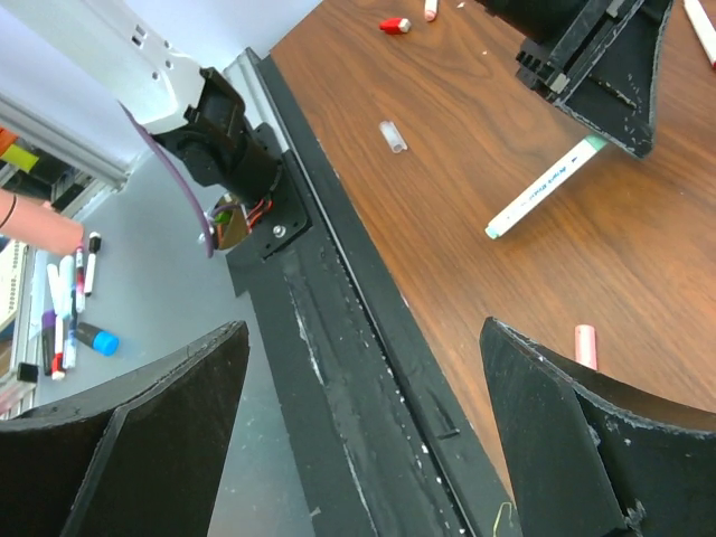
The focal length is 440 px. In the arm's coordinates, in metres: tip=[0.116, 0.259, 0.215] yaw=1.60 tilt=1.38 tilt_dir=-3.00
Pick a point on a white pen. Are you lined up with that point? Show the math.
White pen: at (587, 148)
Where the gripper would land, going straight down: (510, 416)
Gap right in the image ~ 0.089 m
Gap up in the image ~ 0.159 m
Image right, in the arm's axes = (cos(yaw), sin(yaw)) = (cos(1.60), sin(1.60)) = (-0.029, 1.000)
Image up, in the arm's axes = (-sin(yaw), cos(yaw)) = (-1.000, -0.029)
Move = gap right * image right + gap up * image up = 0.089 * (-0.029, 1.000) + 0.159 * (-1.000, -0.029) = (-0.162, 0.084) m
Goal = tip + move = (0.116, 0.259) + (-0.162, 0.084) = (-0.046, 0.343) m
Distance to move = sqrt((-0.162)**2 + 0.084**2) = 0.182 m
Lined up (within 0.02 m)? 0.182 >= 0.02, so no
